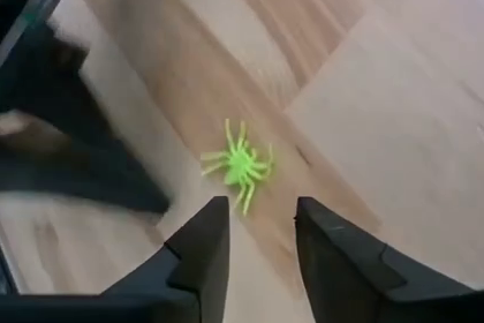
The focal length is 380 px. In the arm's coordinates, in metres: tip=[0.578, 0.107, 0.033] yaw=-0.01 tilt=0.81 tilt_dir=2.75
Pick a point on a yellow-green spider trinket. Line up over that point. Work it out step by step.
Yellow-green spider trinket: at (240, 165)
Where the gripper would land: (313, 209)
Gap right in the image ≈ -0.031 m
Gap up in the image ≈ 0.012 m
Image right, in the arm's axes = (cos(yaw), sin(yaw)) = (cos(-0.01), sin(-0.01)) = (1.000, -0.010)
Image up, in the arm's axes = (-sin(yaw), cos(yaw)) = (0.010, 1.000)
Move = gap right × image right + gap up × image up = -0.031 × (1.000, -0.010) + 0.012 × (0.010, 1.000) = (-0.031, 0.012) m
Target = tip + move = (0.578, 0.107) + (-0.031, 0.012) = (0.547, 0.119) m
Length of the move = √((-0.031)² + 0.012²) = 0.033 m
Lined up to begin with (within 0.02 m)? 0.033 ≥ 0.02, so no
